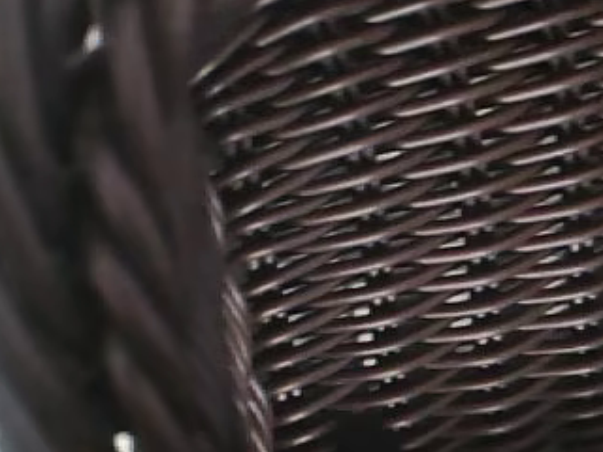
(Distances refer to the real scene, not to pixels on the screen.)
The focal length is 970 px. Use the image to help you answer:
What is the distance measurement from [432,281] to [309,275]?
27mm

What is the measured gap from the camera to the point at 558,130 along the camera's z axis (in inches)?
8.21

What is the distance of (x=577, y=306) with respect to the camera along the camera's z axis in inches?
8.73

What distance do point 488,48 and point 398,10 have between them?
0.021 meters

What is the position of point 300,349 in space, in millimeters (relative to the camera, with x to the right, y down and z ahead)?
(0, 26, 202)

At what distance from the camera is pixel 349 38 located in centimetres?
19.0

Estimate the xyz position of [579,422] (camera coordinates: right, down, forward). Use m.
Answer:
(0.068, 0.048, 0.244)

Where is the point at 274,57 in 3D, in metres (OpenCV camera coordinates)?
(-0.005, -0.032, 0.187)

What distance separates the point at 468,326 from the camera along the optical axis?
0.215 metres

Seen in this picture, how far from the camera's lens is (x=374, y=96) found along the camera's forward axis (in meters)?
0.195

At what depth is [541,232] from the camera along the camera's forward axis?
21.3 cm

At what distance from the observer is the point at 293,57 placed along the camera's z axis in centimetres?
18.8

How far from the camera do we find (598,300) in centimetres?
22.3

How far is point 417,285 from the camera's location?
0.207 m

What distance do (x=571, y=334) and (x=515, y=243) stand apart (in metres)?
0.028
